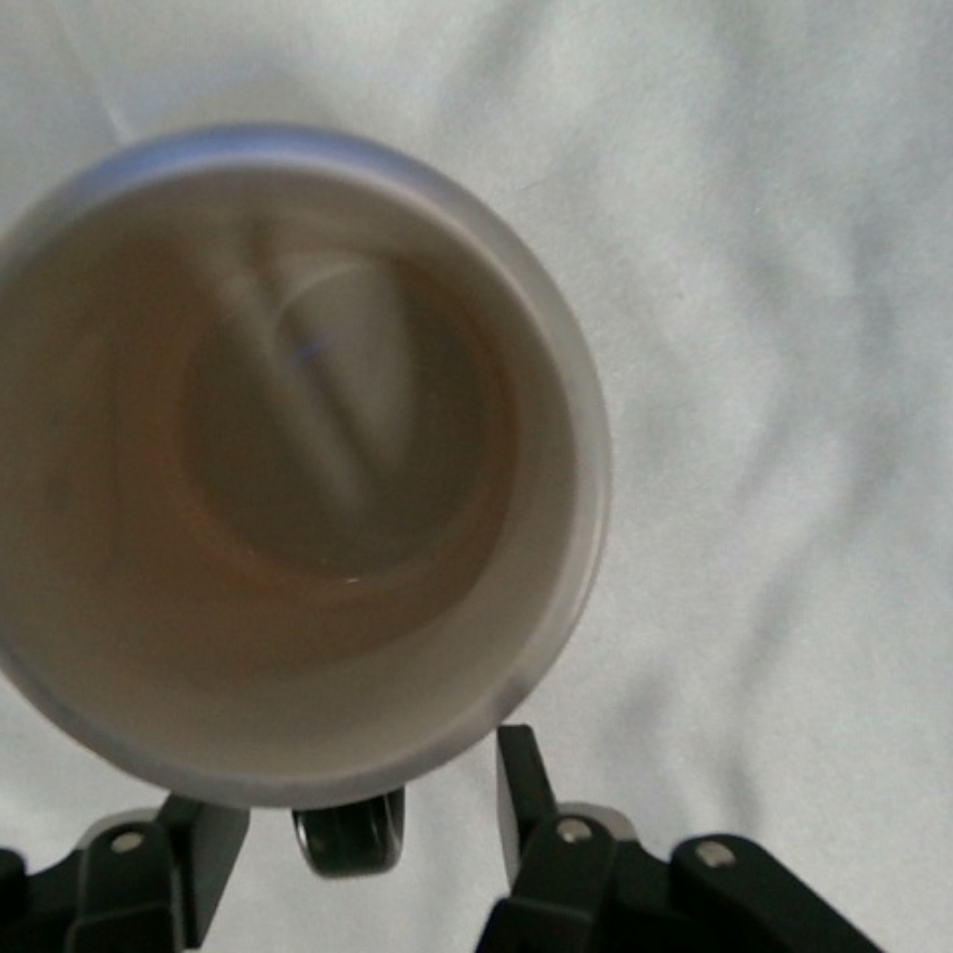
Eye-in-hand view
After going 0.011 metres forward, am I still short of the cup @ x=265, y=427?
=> yes
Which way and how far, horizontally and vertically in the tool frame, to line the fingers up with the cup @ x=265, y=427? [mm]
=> 25 left, then 70 up
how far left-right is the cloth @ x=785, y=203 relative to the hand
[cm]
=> 9.5 right
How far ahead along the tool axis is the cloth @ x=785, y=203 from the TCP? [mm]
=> 25
